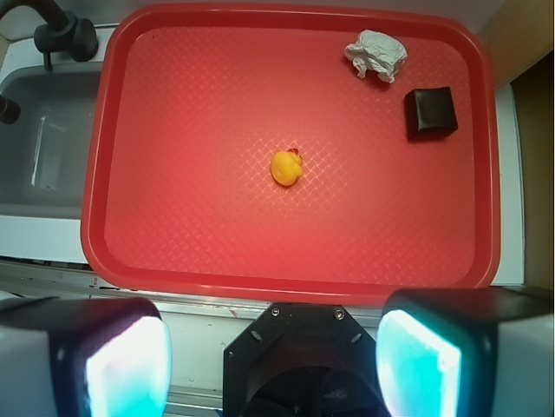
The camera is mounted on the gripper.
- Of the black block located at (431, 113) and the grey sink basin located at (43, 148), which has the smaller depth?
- The black block.
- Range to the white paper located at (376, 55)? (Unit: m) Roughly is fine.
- 0.31 m.
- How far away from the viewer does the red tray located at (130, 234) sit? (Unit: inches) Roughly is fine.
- 13 in.
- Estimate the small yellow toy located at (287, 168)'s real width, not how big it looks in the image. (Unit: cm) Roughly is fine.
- 3 cm.
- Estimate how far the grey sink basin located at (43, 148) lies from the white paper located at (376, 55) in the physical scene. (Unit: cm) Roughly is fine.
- 43 cm.
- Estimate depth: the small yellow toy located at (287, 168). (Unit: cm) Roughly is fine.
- 31 cm.
